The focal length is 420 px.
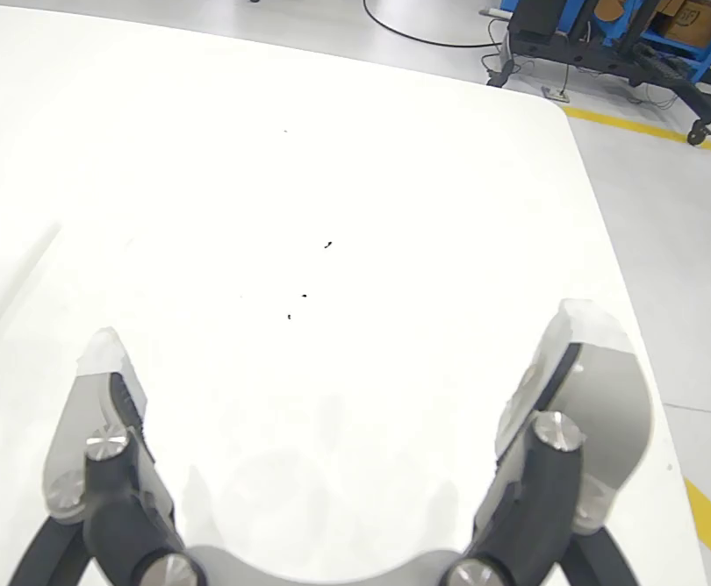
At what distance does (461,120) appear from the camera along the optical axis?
421mm

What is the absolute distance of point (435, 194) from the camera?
0.349 m

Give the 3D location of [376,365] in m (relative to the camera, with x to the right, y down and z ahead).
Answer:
(0.015, 0.042, 0.247)

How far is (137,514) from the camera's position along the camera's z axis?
6.8 centimetres

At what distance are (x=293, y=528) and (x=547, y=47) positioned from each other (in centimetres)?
238.9

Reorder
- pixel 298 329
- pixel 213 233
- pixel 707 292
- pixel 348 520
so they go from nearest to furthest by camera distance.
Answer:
pixel 348 520 → pixel 298 329 → pixel 213 233 → pixel 707 292

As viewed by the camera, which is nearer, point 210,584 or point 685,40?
point 210,584

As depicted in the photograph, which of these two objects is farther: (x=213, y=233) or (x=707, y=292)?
(x=707, y=292)

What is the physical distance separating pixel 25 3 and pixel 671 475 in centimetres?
288.8

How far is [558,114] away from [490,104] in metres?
0.075

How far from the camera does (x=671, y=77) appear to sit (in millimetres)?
1968

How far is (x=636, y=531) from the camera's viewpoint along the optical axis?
219 millimetres

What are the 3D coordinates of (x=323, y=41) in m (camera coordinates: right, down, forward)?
(-0.132, -1.204, 2.024)

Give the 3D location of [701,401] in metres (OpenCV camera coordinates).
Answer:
(0.872, 0.271, 1.091)

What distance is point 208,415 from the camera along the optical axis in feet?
0.689

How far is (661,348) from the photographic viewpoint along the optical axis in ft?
3.858

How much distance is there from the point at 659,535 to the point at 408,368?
152 mm

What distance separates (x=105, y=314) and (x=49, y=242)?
0.073 meters

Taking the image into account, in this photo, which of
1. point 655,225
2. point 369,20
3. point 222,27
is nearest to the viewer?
point 655,225

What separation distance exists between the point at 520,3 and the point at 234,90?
2.078 metres

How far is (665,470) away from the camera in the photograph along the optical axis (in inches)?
9.56

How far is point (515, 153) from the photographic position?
404 millimetres

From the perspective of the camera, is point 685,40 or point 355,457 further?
point 685,40
